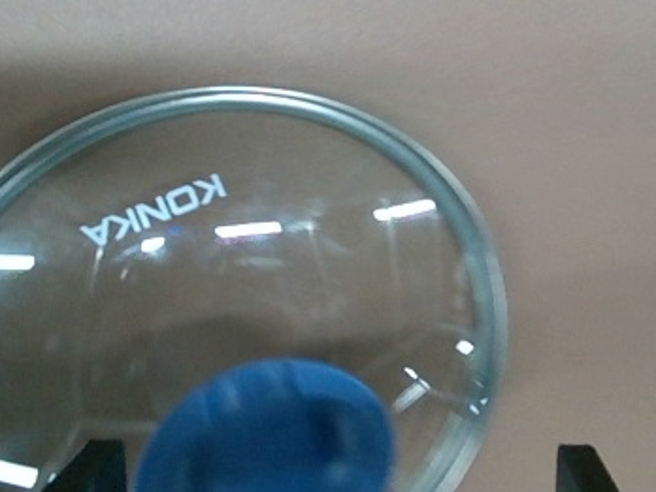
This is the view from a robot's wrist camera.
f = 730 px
the lid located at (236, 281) camera range	20.8 cm
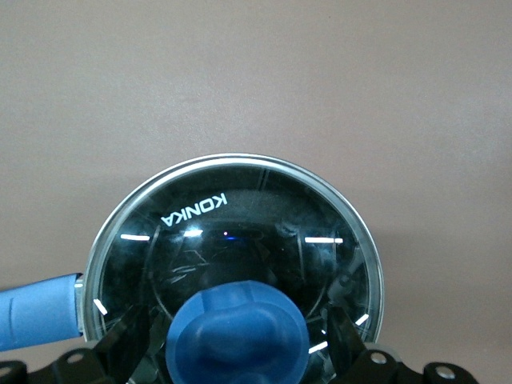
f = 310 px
the lid located at (219, 219) camera range	16.8 cm
